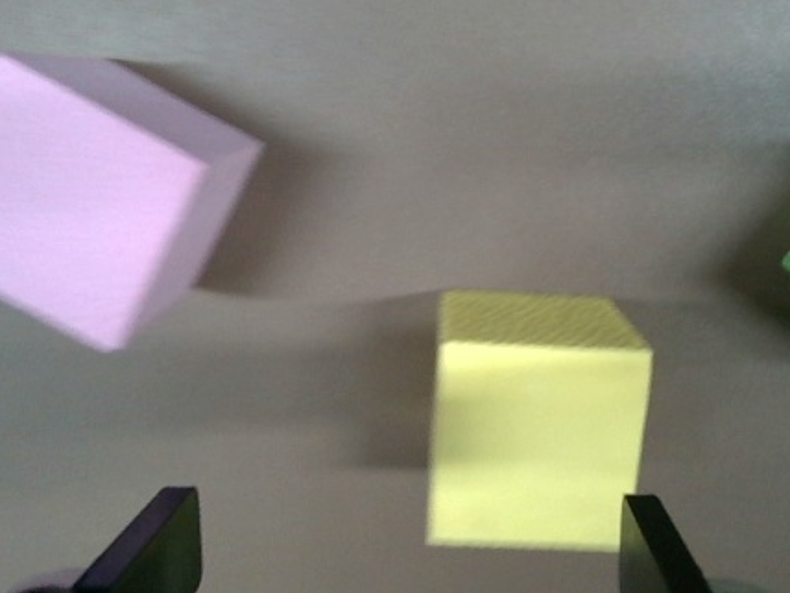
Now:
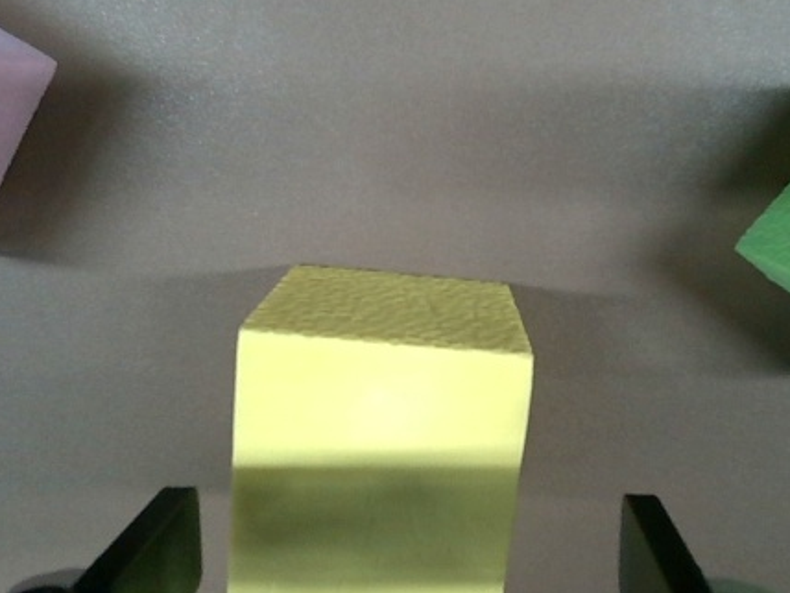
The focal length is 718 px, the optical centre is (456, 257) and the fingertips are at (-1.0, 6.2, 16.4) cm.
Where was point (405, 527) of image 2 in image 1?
[558, 483]
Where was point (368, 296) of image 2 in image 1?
[514, 312]
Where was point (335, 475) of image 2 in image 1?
[508, 445]
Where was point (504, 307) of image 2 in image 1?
[614, 315]
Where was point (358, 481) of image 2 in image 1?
[525, 449]
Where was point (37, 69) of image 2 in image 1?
[255, 151]
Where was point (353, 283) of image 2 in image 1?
[497, 302]
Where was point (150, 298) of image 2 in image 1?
[335, 319]
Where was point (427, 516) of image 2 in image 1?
[573, 474]
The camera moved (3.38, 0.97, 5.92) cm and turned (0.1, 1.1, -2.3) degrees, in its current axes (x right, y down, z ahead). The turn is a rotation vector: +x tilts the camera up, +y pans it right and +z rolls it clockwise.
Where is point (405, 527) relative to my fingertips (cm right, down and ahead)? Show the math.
Match in image 1: (558, 483)
Lens distortion: small
With the camera's turn undone = (558, 483) rotated by (-0.1, -1.1, 2.3) degrees = (535, 487)
Shift in x = 535 − 405 = 130 px
Pixels from centre = 535 − 456 = 79 px
Depth = (focal length × move right − pixels from centre × move ahead) ÷ shift = (718 × 3.38 − 79 × 5.92) ÷ 130 = (2426.84 − 467.68) ÷ 130 = 1959.16 ÷ 130 = 15.1 cm
Right of the camera = (x − centre x) × depth ÷ focal length = (405 − 456) × 15.1 ÷ 718 = -1.1 cm
Down from the camera = (y − centre y) × depth ÷ focal length = (527 − 257) × 15.1 ÷ 718 = 5.7 cm
From the fingertips = (right, down, depth) − fingertips = (-1.1, 5.7, 15.1) − (-1.0, 6.2, 16.4) = (-0.1, -0.5, -1.3) cm
Between the fingers? yes
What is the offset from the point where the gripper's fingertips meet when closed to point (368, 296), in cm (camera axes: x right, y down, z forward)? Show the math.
Match in image 1: (514, 312)
Lens distortion: small
With the camera's turn undone = (514, 312) rotated by (-0.1, -1.1, 2.3) degrees = (498, 315)
Shift in x = 498 − 368 = 130 px
Pixels from centre = 498 − 456 = 42 px
Depth = (focal length × move right − pixels from centre × move ahead) ÷ shift = (718 × 3.38 − 42 × 5.92) ÷ 130 = (2426.84 − 248.64) ÷ 130 = 2178.2 ÷ 130 = 16.8 cm
Right of the camera = (x − centre x) × depth ÷ focal length = (368 − 456) × 16.8 ÷ 718 = -2.1 cm
Down from the camera = (y − centre y) × depth ÷ focal length = (296 − 257) × 16.8 ÷ 718 = 0.9 cm
From the fingertips = (right, down, depth) − fingertips = (-2.1, 0.9, 16.8) − (-1.0, 6.2, 16.4) = (-1.1, -5.3, 0.4) cm
Between the fingers? no
